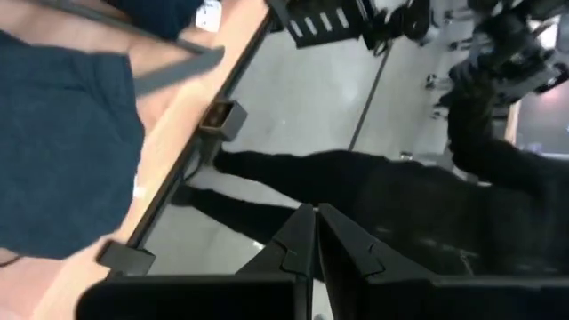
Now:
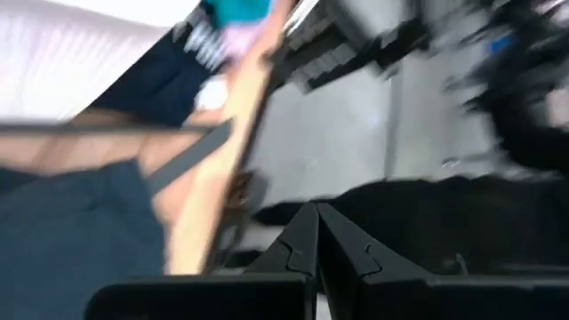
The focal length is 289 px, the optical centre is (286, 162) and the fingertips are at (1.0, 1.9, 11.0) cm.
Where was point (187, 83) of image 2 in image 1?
out of view
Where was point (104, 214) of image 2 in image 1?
[85, 100]
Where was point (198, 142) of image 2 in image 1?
[187, 60]
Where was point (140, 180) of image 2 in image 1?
[130, 77]
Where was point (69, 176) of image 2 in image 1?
[59, 52]
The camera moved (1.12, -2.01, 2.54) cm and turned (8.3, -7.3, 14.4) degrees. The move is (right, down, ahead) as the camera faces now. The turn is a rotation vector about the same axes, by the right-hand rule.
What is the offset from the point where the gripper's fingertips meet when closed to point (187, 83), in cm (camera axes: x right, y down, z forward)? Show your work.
Same point in image 1: out of view, so can't triangulate
Depth by eye ≈ 31.2 cm
Right of the camera ≈ -10.8 cm
Down from the camera ≈ -8.7 cm
Offset = (right, down, depth) − fingertips = (-10.8, -8.7, 31.2) − (1.0, 1.9, 11.0) = (-11.8, -10.6, 20.2) cm
Would closing now pinch that exact spot? no
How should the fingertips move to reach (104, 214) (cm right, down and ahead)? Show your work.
Same point in image 1: (85, 100)
Lens distortion: small
With the camera's turn undone = (85, 100) rotated by (-8.3, 7.3, -14.4) degrees = (133, 188)
Shift in x = 133 − 104 = 29 px
Pixels from centre = 133 − 286 = -153 px
Depth = (focal length × move right − pixels from centre × move ahead) / shift = (289 × 1.12 − (-153) × 2.54) / 29 = (323.68 − (-388.62)) / 29 = 712.3 / 29 = 24.6 cm
Right of the camera ≈ -15.7 cm
Down from the camera ≈ 4.5 cm
Offset = (right, down, depth) − fingertips = (-15.7, 4.5, 24.6) − (1.0, 1.9, 11.0) = (-16.7, 2.6, 13.6) cm
Would closing now pinch that exact spot? no
